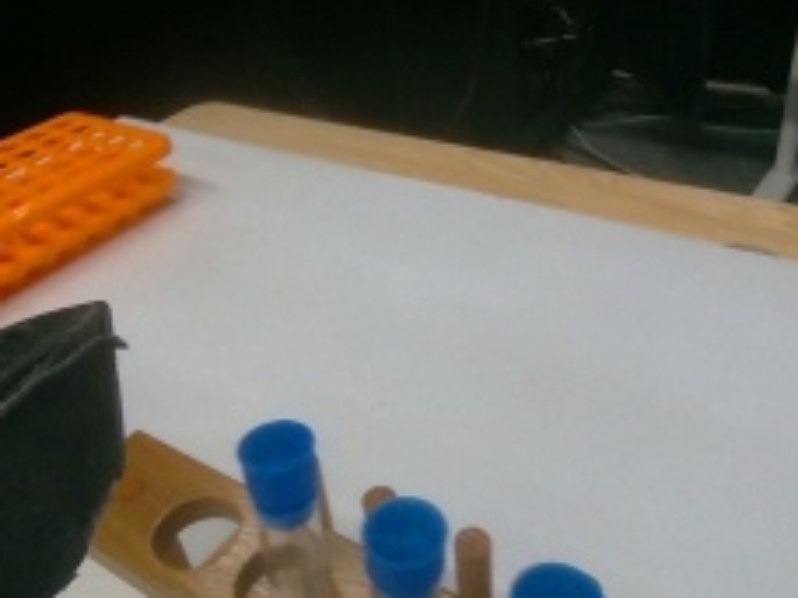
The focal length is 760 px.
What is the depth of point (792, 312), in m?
0.370
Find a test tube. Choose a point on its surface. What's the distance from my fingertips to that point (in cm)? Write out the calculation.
Where the fingertips would meet: pixel (472, 333), depth ≈ 11.2 cm
Test tube: pixel (274, 449), depth ≈ 15.8 cm
Forward = object depth − fingertip depth = 15.8 − 11.2 = 4.6 cm
Right of the fingertips ≈ -3.7 cm
Down from the fingertips ≈ 2.7 cm
Total distance = √(forward² + right² + down²) = √(4.6² + (-3.7)² + 2.7²) = 6.5 cm
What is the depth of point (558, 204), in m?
0.517
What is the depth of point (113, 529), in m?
0.195
